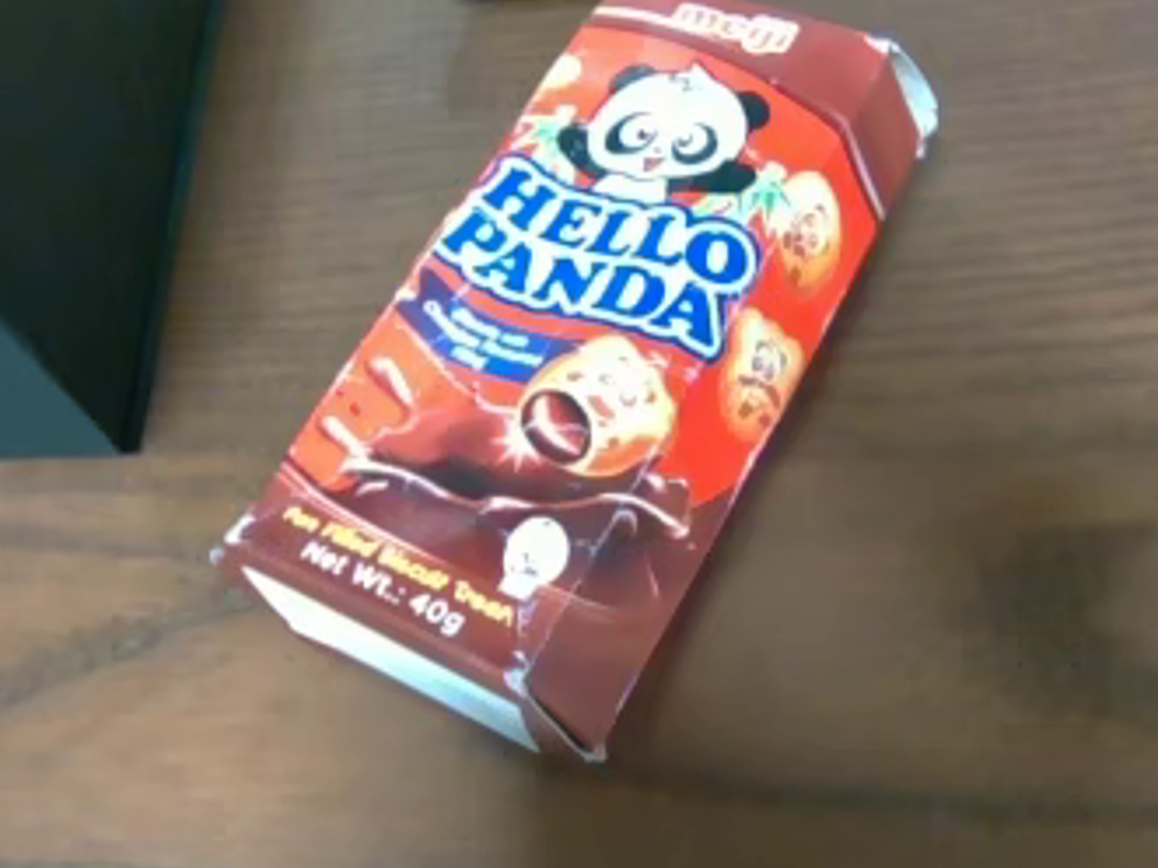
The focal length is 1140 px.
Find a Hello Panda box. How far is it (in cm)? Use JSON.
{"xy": [596, 330], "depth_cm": 18.8}
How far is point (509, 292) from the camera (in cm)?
19.6
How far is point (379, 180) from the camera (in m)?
0.260
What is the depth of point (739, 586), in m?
0.216
